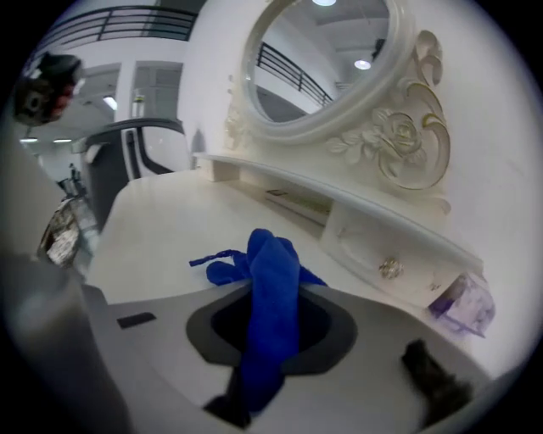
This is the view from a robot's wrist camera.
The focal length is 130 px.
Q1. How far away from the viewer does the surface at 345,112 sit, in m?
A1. Estimated at 0.171 metres.

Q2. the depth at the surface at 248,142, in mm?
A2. Somewhere near 386 millimetres.

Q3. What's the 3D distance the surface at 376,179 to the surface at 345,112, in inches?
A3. roughly 5.1 inches

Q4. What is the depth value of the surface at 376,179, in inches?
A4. Depth: 7.0 inches.

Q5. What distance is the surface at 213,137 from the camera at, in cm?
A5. It's roughly 61.5 centimetres from the lens.

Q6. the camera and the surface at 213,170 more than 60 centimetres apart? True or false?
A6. False

